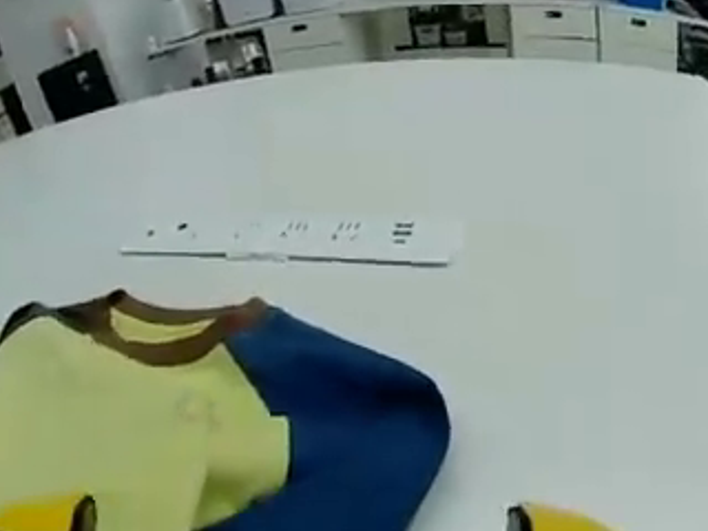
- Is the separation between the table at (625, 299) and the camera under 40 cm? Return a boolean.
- true
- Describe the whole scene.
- A yellow shirt with a blue sleeve and a brown collar lies on a large white table, with a long, flat white object with dark markings behind it. Yellow gripper tips show at the bottom edge. In the background are white drawers and shelves holding assorted items.
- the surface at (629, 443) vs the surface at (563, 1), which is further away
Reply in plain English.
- Looks like the surface at (563, 1).
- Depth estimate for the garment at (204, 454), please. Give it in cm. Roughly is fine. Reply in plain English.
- That's 16 cm.
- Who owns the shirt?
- The photo can't tell.
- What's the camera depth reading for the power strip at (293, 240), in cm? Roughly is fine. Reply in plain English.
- Its depth is about 36 cm.
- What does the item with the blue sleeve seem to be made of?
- Fabric
